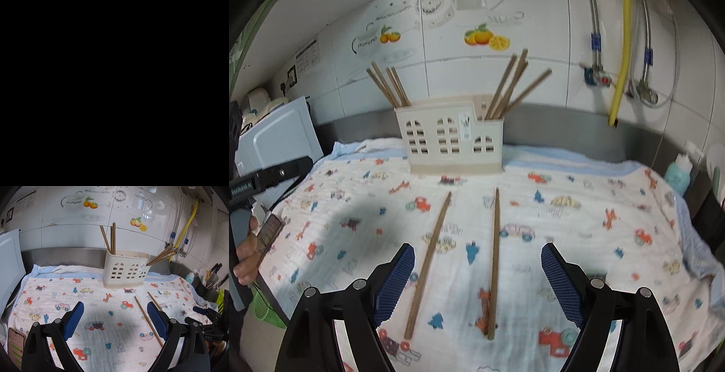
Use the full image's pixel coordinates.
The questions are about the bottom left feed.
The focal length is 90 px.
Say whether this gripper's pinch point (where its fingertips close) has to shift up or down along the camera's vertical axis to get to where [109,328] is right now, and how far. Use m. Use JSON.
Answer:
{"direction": "down", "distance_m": 0.105}

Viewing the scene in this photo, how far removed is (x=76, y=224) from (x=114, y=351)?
46.9 centimetres

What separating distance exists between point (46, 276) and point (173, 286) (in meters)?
0.702

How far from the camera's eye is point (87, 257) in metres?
0.385

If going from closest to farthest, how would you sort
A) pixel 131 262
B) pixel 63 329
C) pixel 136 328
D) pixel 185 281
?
pixel 63 329, pixel 136 328, pixel 131 262, pixel 185 281

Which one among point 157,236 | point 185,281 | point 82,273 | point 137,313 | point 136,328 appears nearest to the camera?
point 136,328

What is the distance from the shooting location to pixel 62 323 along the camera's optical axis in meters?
0.066

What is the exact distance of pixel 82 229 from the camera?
32.6cm

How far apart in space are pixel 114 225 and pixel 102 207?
0.198 metres

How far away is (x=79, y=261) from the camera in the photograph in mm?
385

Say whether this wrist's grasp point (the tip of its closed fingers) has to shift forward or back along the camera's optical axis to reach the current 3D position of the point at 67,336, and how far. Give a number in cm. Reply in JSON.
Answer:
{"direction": "back", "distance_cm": 7.1}

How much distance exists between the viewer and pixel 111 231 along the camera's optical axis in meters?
0.207

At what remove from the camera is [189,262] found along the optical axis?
1.705ft

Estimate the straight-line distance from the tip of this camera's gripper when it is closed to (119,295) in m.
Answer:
0.203

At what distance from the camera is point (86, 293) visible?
303 mm

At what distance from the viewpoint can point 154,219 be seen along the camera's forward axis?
1.164ft

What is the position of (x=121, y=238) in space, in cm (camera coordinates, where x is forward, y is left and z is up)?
(39.6, -2.7, 19.1)

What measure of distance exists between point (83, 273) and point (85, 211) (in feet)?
0.942

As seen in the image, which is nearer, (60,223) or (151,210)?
(60,223)

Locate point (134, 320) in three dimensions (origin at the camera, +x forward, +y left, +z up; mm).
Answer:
(250, -59, -132)

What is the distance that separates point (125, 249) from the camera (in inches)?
17.13

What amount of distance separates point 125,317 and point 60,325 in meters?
0.225

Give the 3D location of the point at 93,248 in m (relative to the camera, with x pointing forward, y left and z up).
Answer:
(0.373, 0.097, 0.132)

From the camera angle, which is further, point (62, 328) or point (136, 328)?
point (136, 328)

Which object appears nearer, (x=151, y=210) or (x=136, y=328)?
(x=136, y=328)

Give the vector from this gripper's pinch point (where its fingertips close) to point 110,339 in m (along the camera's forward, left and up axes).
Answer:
(0.059, 0.014, -0.124)

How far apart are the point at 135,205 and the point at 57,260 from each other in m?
0.453
